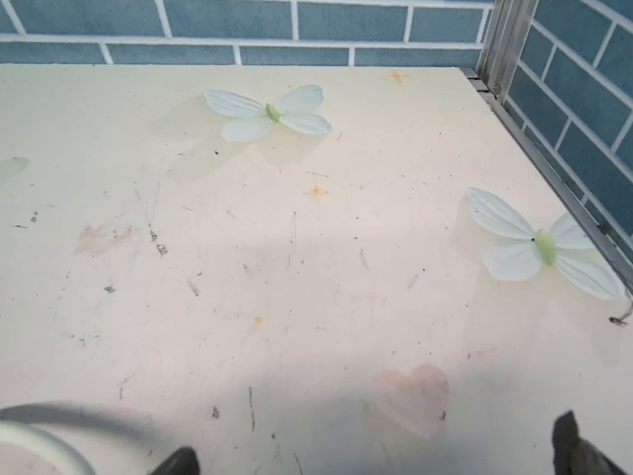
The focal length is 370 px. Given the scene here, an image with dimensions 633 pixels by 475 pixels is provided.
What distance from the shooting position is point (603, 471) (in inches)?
2.72

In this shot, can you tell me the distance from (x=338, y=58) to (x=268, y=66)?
3.37 inches

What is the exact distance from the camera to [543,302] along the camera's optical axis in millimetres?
210

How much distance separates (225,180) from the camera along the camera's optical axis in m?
0.284

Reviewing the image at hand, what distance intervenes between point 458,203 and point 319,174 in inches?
4.26

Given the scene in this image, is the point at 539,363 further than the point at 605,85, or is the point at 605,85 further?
the point at 605,85

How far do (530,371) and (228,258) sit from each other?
181mm

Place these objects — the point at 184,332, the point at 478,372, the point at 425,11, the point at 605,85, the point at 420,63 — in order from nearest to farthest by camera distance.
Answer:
1. the point at 478,372
2. the point at 184,332
3. the point at 605,85
4. the point at 425,11
5. the point at 420,63

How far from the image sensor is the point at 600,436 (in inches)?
6.22

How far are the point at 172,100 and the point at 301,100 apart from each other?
113 mm

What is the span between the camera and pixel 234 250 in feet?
0.784

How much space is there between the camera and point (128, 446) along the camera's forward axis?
167 mm

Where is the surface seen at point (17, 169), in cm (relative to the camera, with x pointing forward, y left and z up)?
(29.2, 20.3, 4.3)

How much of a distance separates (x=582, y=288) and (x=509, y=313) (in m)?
0.059

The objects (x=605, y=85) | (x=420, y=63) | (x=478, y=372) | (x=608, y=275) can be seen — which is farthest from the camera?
(x=420, y=63)

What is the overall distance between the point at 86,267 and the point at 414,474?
0.666 ft

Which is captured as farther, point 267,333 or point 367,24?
point 367,24

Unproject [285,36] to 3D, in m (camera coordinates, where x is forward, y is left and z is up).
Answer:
(0.410, 0.030, 0.200)

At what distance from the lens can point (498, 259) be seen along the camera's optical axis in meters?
0.232

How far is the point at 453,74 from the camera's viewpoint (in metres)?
0.398

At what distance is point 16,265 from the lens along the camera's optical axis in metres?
0.233

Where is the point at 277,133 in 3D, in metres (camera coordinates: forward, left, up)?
(0.325, 0.030, 0.082)
